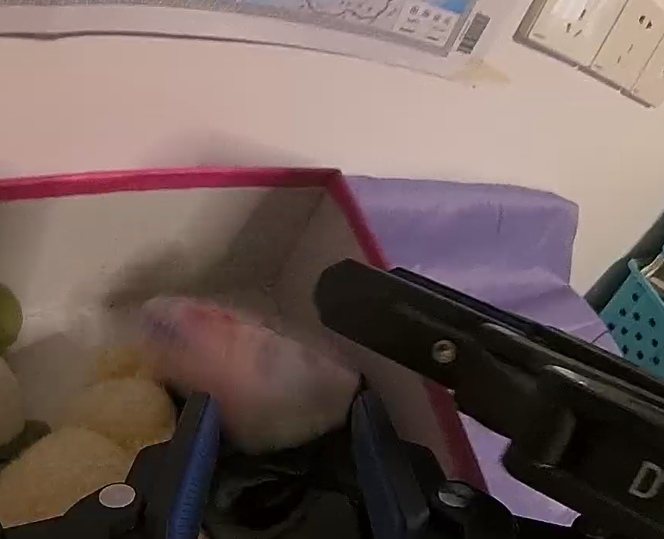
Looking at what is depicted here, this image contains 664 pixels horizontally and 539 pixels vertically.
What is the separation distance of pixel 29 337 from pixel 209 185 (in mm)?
117

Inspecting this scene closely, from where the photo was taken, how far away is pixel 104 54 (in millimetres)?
178

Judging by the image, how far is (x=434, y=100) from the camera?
0.286 meters

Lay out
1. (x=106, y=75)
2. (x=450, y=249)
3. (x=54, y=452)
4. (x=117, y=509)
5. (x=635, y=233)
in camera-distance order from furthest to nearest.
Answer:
(x=635, y=233), (x=450, y=249), (x=106, y=75), (x=54, y=452), (x=117, y=509)

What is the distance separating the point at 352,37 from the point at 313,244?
4.29 inches

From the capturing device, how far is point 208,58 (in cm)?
20.4

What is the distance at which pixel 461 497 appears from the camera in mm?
78

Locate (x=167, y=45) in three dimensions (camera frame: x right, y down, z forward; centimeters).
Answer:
(-7.1, -10.1, 18.9)

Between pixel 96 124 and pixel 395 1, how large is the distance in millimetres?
160

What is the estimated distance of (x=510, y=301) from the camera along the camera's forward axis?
38.5cm

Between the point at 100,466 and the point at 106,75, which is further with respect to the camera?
the point at 106,75

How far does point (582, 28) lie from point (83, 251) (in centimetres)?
33.4

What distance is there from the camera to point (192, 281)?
0.768 feet

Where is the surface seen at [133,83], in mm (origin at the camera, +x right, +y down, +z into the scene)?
(-89, -87, 196)

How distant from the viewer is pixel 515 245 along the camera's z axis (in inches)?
16.16

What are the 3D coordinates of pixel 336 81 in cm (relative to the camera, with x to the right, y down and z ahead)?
(0.4, -10.1, 24.5)

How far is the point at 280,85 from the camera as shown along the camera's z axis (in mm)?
233

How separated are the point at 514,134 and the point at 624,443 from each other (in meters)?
0.320

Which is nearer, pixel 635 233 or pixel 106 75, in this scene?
pixel 106 75

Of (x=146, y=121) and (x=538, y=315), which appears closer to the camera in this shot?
(x=146, y=121)

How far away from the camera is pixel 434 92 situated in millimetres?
279

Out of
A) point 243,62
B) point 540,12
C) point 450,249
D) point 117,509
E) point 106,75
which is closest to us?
point 117,509

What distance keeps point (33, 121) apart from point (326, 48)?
0.484 ft
